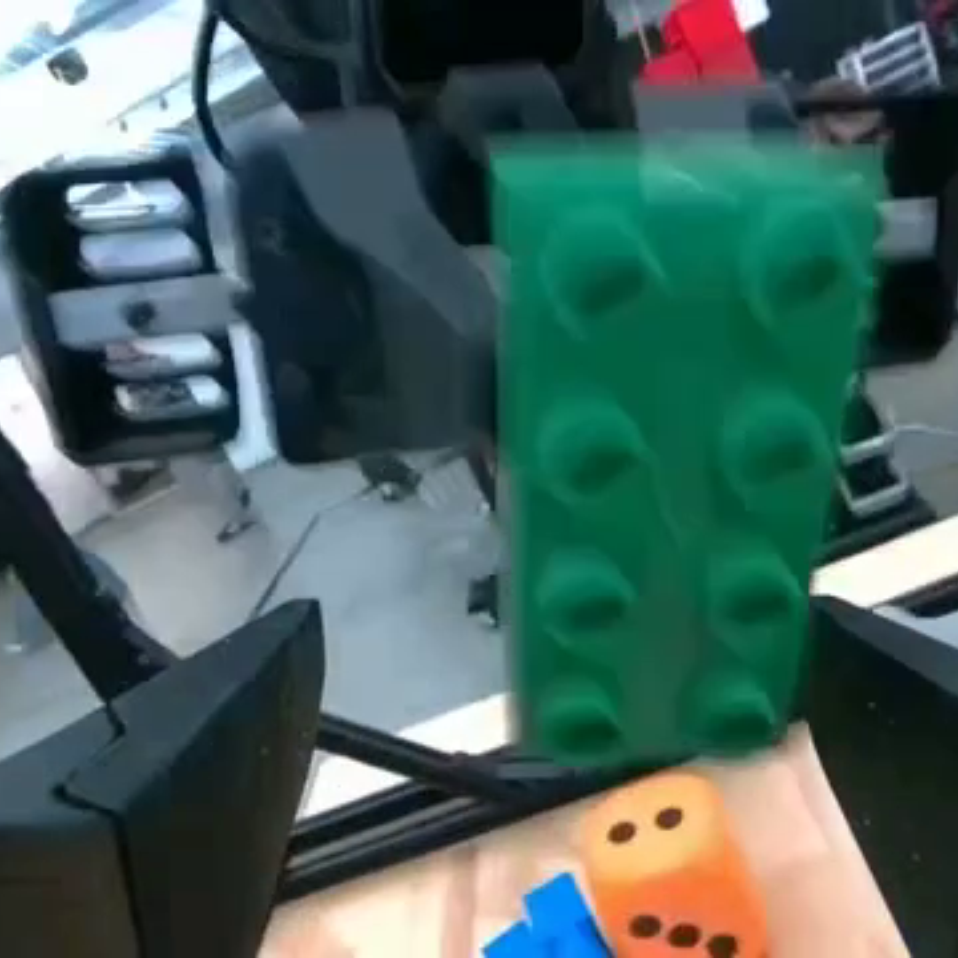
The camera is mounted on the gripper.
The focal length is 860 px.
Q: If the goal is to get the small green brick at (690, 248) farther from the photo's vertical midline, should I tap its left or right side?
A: left
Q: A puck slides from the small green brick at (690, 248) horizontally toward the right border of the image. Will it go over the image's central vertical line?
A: no
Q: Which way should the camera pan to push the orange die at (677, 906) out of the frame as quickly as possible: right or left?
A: left
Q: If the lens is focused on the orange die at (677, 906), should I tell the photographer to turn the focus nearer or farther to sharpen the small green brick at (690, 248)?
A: nearer
